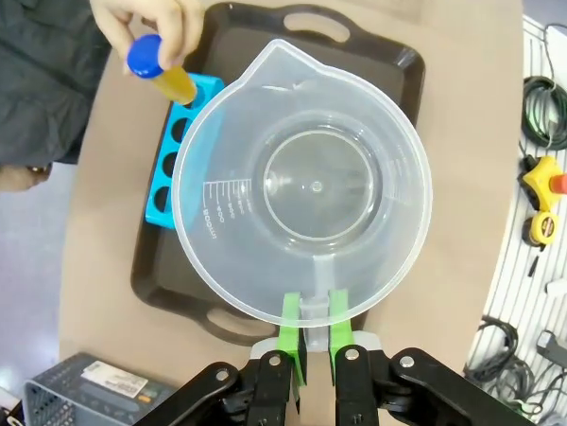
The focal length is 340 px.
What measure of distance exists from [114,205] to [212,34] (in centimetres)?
25.5

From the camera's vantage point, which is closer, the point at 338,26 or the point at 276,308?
the point at 276,308

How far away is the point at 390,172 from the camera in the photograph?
0.14 meters

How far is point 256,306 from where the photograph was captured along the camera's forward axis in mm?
125

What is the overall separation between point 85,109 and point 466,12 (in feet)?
2.02

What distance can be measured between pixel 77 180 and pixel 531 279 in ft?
2.66

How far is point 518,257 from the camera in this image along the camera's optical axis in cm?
54.9

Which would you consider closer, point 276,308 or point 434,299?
point 276,308

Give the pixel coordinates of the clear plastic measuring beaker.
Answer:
(303, 187)

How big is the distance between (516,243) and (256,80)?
634mm

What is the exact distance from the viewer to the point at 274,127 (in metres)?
0.15

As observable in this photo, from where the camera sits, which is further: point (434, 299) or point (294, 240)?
point (434, 299)

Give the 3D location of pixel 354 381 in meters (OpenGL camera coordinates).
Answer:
(0.021, -0.048, -0.090)

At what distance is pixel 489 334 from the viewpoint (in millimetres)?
554

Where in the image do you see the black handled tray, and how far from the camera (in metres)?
(398, 64), 0.402 metres

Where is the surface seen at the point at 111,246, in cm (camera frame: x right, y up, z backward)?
(-22.8, -4.3, -41.7)

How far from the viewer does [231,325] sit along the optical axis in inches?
16.36

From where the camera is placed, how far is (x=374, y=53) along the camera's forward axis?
40.0 cm

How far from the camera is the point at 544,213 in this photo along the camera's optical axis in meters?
0.50
